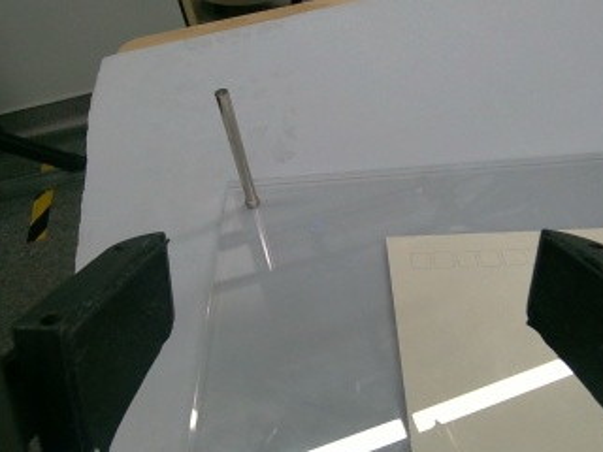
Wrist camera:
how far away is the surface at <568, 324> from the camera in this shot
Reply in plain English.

In camera coordinates, the surface at <568, 324> has a depth of 81 millimetres.

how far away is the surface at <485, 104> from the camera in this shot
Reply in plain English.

In camera coordinates, the surface at <485, 104> has a depth of 259 millimetres.

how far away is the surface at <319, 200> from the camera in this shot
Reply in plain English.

In camera coordinates, the surface at <319, 200> has a depth of 222 millimetres.

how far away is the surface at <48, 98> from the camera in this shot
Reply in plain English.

In camera coordinates, the surface at <48, 98> has a depth of 1281 millimetres.

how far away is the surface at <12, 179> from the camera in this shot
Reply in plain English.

In camera coordinates, the surface at <12, 179> has a depth of 1259 millimetres.

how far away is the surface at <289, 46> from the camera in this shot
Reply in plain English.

In camera coordinates, the surface at <289, 46> has a depth of 333 millimetres.

